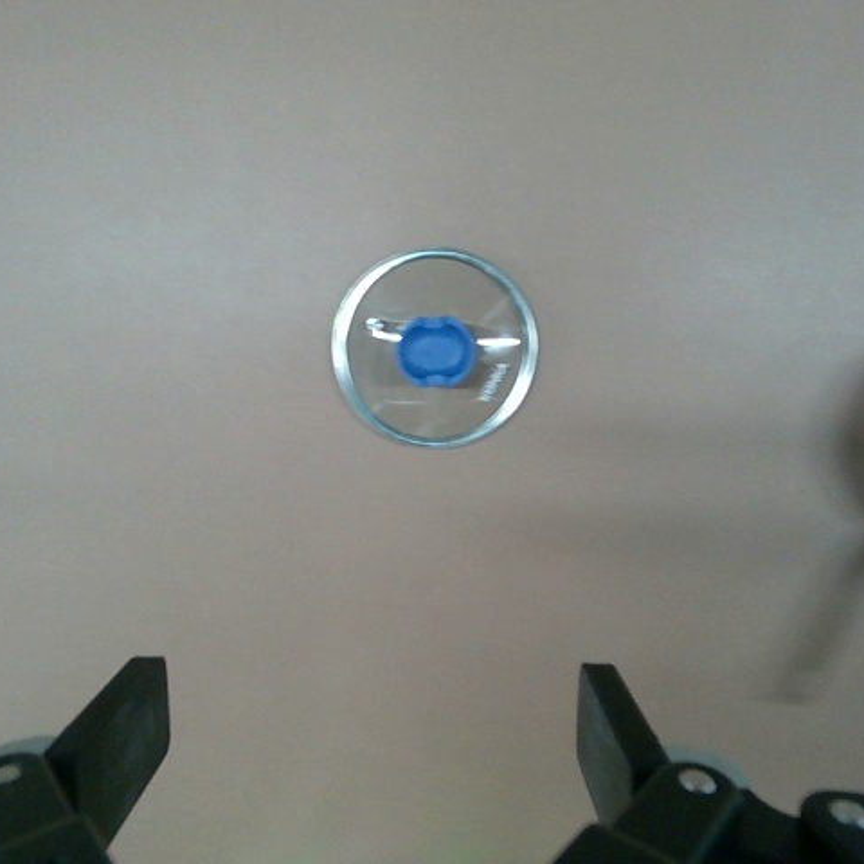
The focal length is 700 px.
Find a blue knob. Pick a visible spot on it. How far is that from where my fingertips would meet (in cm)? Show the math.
Where the fingertips would meet: pixel (374, 703), depth ≈ 16.4 cm
Blue knob: pixel (438, 346), depth ≈ 54.7 cm
Forward = object depth − fingertip depth = 54.7 − 16.4 = 38.3 cm
Right of the fingertips ≈ 2.6 cm
Down from the fingertips ≈ -13.5 cm
Straight-line distance = √(forward² + right² + down²) = √(38.3² + 2.6² + (-13.5)²) = 40.7 cm
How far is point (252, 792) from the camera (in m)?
0.68
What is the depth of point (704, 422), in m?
0.61
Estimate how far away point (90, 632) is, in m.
0.66
